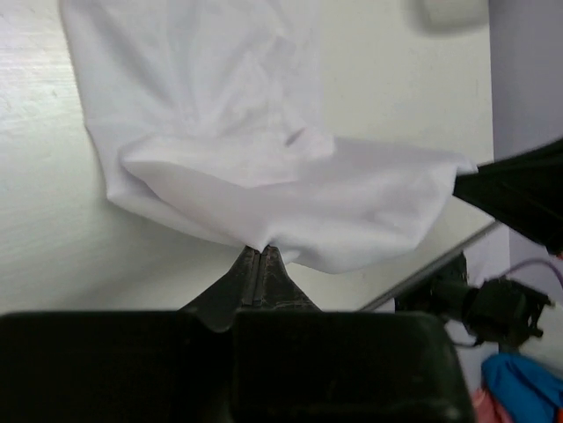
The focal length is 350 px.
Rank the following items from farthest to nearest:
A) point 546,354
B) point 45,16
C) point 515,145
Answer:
point 515,145 > point 546,354 > point 45,16

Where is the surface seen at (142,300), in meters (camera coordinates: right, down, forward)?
(-0.115, 0.075, 0.299)

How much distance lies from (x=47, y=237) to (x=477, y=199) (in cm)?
32.5

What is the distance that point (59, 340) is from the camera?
3.3 centimetres

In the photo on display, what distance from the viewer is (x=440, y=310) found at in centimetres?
53.2

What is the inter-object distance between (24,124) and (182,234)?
0.471 ft

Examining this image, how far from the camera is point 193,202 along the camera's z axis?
206 millimetres

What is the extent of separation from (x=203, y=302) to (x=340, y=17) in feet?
1.36

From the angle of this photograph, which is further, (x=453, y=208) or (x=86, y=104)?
(x=453, y=208)

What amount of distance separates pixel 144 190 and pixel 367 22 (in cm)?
34.3

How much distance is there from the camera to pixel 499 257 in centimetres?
70.8

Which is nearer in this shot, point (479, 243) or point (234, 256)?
point (234, 256)

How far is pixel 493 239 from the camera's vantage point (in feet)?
2.23

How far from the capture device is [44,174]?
0.25 meters

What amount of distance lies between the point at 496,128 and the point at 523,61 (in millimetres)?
119

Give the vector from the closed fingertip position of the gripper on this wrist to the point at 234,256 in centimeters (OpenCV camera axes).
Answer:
(-3.5, 2.5, 19.9)

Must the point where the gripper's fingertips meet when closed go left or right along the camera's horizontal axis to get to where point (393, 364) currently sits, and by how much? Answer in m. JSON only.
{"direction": "right", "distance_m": 0.016}

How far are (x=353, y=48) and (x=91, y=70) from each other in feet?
0.97

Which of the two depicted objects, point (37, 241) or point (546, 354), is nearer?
point (37, 241)

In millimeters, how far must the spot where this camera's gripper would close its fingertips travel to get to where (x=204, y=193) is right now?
75

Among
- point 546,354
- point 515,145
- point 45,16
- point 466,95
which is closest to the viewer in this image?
point 45,16

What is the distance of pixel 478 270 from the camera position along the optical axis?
66.2 centimetres

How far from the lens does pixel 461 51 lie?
55.5cm

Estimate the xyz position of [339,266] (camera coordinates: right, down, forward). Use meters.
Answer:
(0.033, 0.026, 0.176)

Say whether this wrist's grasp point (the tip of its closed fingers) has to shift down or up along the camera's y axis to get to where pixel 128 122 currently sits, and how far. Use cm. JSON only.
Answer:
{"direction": "up", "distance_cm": 9.0}

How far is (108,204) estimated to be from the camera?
0.28 metres

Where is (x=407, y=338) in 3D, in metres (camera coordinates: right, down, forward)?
(0.013, 0.012, 0.033)
